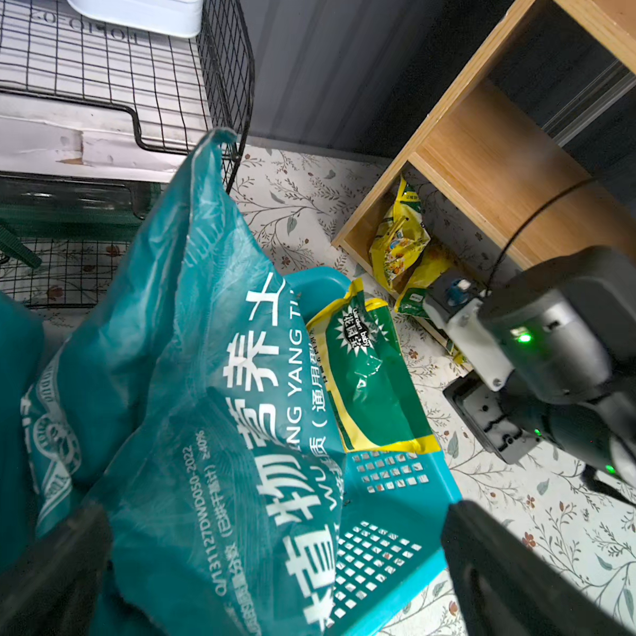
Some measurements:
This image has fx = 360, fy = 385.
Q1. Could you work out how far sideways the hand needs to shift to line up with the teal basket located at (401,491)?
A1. Around 0.126 metres to the right.

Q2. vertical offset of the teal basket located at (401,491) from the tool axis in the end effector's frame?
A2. It's 0.209 metres down in the gripper's frame.

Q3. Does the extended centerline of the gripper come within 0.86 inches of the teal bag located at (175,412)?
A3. No

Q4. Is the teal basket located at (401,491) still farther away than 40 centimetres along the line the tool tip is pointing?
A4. No

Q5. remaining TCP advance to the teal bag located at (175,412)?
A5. 0.061 metres forward.

